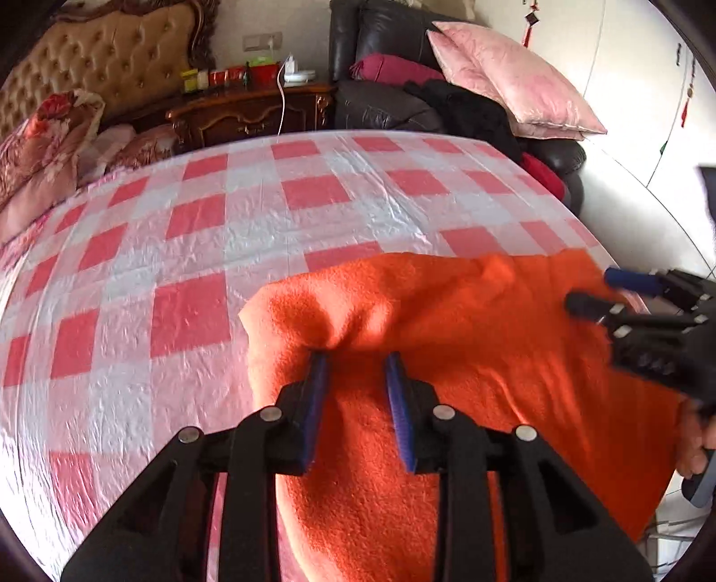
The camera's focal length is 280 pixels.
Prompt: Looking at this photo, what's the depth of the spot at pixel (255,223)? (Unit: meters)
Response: About 0.187 m from the camera.

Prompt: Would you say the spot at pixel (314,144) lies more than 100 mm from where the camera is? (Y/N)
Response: Y

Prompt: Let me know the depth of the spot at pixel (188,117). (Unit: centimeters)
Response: Roughly 59.7 cm from the viewpoint.

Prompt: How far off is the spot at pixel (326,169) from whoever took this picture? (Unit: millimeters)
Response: Roughly 249 mm.

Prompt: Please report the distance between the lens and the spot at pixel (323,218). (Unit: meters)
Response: It's roughly 0.197 m from the lens.

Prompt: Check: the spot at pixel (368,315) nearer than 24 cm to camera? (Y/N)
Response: Y

